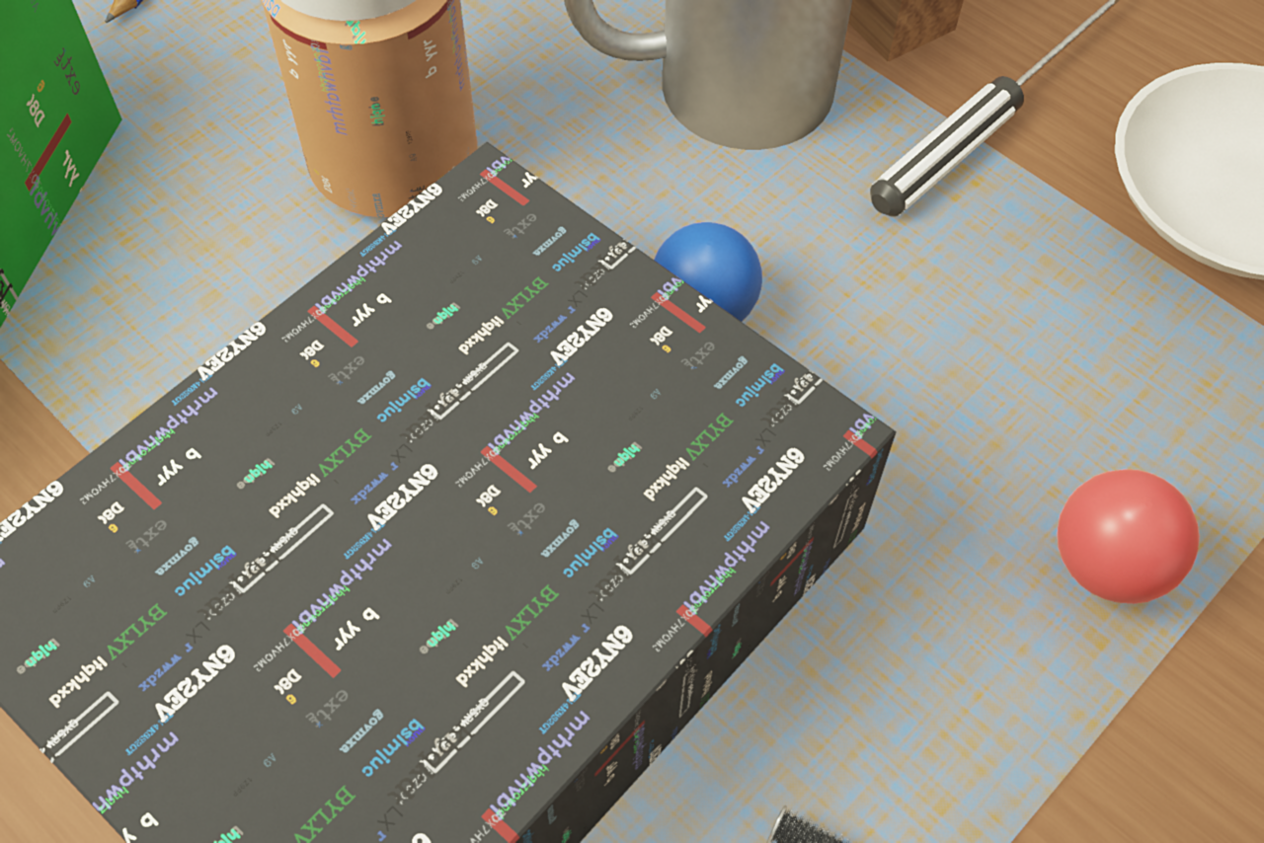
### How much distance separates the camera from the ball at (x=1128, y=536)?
It's roughly 0.401 m from the lens.

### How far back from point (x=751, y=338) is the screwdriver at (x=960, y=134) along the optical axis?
Estimated 0.103 m.

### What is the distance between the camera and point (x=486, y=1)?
Its depth is about 0.564 m.

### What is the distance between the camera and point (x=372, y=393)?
It's 0.395 m away.

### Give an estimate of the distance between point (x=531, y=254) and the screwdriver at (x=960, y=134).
That's roughly 0.181 m.

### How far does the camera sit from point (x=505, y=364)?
About 0.400 m from the camera.

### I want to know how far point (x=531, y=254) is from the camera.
That's 0.421 m.

